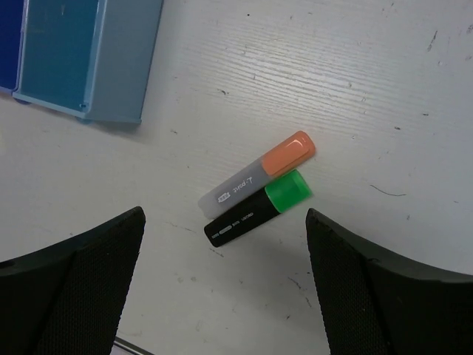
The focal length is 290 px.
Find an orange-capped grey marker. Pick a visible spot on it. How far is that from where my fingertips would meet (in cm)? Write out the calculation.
Where the fingertips would meet: at (224, 214), depth ~ 14.9 cm
Orange-capped grey marker: at (296, 149), depth ~ 24.1 cm
Forward = object depth - fingertip depth = 24.1 - 14.9 = 9.2 cm
Right of the fingertips ~ 5.6 cm
Down from the fingertips ~ -4.3 cm
Total distance = sqrt(forward**2 + right**2 + down**2) = sqrt(9.2**2 + 5.6**2 + (-4.3)**2) = 11.6 cm
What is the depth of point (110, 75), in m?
0.233
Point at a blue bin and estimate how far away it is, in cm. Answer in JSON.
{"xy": [13, 32], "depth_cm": 23.7}
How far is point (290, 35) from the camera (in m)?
0.245
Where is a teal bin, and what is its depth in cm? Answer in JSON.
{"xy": [87, 52], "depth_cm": 28.4}
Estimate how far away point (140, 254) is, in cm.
31.2
